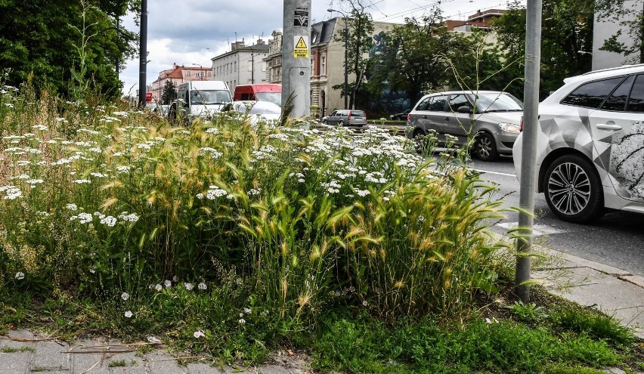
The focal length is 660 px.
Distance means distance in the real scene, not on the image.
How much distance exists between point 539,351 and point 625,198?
412cm

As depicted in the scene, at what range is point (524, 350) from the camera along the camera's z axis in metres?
3.38

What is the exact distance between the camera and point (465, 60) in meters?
55.2

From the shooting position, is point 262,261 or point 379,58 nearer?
point 262,261

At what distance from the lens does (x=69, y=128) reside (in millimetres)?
7062

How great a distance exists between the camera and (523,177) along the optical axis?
4340 millimetres

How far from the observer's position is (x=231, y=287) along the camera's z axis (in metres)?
3.70

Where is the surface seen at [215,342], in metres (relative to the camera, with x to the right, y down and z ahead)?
(-0.53, 0.78, 3.29)

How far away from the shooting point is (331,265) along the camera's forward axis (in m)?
3.87

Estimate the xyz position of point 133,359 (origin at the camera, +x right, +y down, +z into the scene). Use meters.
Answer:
(-0.90, 0.82, 3.12)

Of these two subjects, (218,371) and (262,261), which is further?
(262,261)

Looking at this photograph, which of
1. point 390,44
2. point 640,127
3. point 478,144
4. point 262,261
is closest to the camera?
point 262,261

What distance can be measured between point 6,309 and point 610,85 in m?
6.46

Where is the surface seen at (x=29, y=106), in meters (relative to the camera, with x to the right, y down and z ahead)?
(-3.52, -0.97, 7.89)

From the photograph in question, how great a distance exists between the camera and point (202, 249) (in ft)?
13.0

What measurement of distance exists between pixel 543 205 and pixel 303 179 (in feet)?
19.1

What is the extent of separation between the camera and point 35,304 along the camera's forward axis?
3684 mm

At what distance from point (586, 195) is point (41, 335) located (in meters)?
6.14

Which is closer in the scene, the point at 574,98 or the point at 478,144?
the point at 574,98

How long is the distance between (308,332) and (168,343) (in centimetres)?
73

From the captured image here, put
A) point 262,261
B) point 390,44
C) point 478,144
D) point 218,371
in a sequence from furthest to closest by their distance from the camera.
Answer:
point 390,44
point 478,144
point 262,261
point 218,371

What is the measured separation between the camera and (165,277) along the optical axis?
395 centimetres

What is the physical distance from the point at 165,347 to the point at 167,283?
601 millimetres
